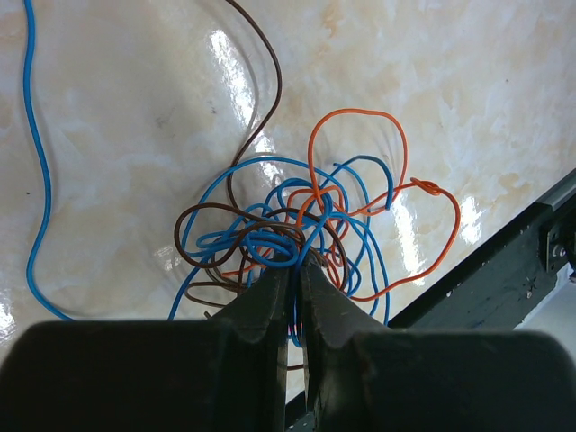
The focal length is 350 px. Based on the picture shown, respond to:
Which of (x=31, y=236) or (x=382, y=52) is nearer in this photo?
(x=31, y=236)

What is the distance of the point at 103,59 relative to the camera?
12.9cm

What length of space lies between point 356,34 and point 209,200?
11.2 cm

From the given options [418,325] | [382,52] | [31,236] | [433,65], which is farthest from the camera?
[418,325]

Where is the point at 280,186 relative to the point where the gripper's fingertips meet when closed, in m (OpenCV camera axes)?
(-0.007, -0.034, 0.032)

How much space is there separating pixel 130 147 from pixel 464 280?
27.8 centimetres

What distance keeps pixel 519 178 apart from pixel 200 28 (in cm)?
28.4

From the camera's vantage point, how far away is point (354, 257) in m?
0.226

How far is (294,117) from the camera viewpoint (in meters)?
0.175

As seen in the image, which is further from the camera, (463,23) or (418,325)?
(418,325)

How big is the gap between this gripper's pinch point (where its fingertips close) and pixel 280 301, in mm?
55

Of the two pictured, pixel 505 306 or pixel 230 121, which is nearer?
pixel 230 121

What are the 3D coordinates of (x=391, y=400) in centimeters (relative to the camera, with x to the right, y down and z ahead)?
(0.8, 1.6, 2.9)

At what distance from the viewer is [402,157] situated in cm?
22.1

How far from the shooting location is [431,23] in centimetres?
20.0

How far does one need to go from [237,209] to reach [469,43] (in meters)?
0.183

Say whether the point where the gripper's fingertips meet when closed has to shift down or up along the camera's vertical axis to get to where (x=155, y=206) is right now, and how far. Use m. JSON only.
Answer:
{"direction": "up", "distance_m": 0.024}

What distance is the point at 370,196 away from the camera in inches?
8.56

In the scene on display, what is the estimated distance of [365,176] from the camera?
8.29 inches

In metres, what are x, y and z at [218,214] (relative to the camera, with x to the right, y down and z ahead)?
(-0.036, -0.001, 0.170)

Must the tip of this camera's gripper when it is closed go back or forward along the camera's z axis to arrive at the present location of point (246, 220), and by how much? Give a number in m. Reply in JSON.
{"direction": "forward", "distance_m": 0.027}

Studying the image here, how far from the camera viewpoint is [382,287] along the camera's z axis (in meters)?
0.250

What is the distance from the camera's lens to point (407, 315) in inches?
10.89

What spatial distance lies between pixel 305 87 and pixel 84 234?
0.393 ft

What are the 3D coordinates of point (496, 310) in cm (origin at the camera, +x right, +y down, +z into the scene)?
(19.8, 9.1, 33.9)

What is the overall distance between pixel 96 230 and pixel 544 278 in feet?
1.382

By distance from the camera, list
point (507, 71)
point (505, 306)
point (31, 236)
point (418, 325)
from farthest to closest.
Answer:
point (505, 306)
point (418, 325)
point (507, 71)
point (31, 236)
